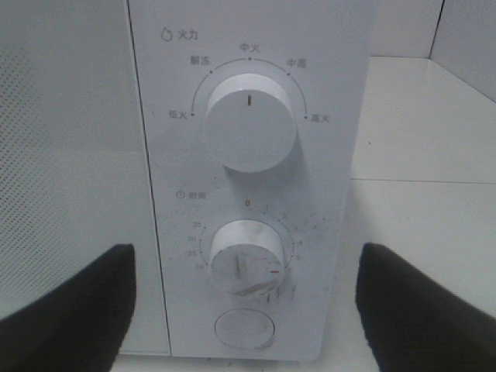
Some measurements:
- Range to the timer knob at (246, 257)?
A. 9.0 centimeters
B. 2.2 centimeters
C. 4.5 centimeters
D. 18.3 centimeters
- D
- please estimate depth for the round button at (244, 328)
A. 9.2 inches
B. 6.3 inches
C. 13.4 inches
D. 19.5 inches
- A
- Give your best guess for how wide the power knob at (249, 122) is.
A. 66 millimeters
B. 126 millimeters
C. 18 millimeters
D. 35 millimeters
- D
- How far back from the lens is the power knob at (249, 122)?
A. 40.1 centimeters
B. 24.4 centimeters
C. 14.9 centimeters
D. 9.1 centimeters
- C
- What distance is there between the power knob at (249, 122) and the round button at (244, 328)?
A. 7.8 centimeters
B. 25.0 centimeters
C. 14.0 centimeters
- C
